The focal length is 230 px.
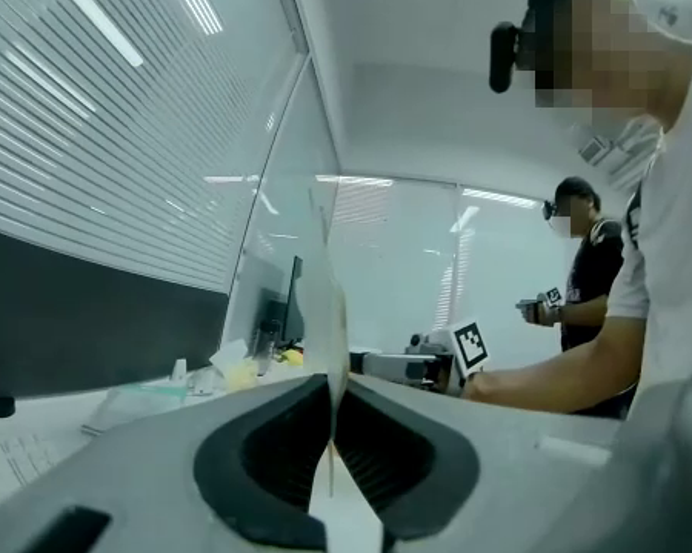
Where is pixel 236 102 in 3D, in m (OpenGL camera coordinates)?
(-0.357, 0.579, -0.600)

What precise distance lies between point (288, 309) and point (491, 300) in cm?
190.6

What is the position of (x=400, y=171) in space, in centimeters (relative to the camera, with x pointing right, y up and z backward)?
(56.5, 106.2, -219.7)

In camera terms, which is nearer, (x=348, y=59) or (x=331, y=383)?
(x=331, y=383)

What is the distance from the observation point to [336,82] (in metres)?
1.571

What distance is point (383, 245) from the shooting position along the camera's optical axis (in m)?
2.114

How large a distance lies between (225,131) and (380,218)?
1.724m

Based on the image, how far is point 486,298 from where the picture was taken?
1.997 meters

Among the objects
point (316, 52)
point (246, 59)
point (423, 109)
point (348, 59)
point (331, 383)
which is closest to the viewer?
point (331, 383)

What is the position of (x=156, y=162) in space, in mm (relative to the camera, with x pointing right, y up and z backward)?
(-427, 257, -391)

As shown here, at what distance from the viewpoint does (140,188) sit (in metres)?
0.370

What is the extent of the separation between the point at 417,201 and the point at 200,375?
219.9 cm

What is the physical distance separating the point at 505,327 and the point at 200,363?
7.751ft

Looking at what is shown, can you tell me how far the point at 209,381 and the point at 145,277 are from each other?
0.299 m

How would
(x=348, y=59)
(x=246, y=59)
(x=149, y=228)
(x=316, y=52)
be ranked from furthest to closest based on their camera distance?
(x=348, y=59) > (x=316, y=52) > (x=246, y=59) > (x=149, y=228)

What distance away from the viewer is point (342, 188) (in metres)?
2.230

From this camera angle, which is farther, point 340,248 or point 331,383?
point 340,248

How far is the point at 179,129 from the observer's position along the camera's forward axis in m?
0.426

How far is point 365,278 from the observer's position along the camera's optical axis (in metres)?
2.071

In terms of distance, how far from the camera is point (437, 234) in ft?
6.895

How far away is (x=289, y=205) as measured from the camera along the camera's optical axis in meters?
1.180

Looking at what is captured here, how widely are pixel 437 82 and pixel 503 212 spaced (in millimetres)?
1876

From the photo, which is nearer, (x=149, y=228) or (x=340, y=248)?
(x=149, y=228)
